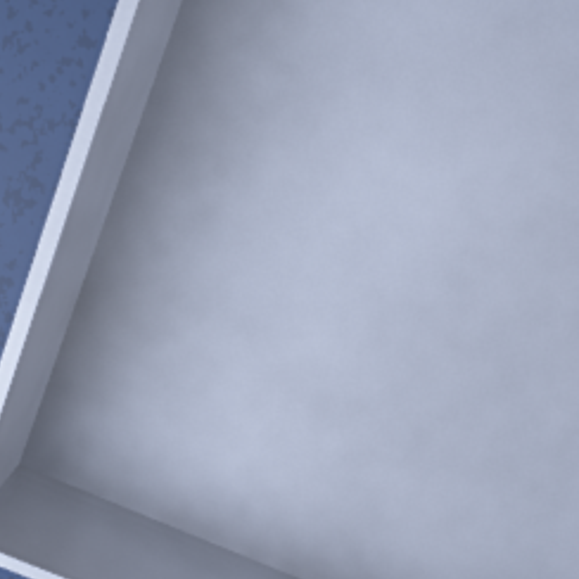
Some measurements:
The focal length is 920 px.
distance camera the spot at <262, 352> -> Looks like 0.283 meters.
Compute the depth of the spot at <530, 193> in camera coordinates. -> Its depth is about 0.268 meters.
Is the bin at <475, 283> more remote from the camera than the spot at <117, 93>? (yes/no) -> yes
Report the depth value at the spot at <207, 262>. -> I'd say 0.278 meters.
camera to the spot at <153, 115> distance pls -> I'd estimate 0.270 meters.
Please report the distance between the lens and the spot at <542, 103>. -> The depth is 0.263 meters.
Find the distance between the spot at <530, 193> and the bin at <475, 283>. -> Close to 0.029 meters.
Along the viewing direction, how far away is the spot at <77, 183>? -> Close to 0.225 meters.
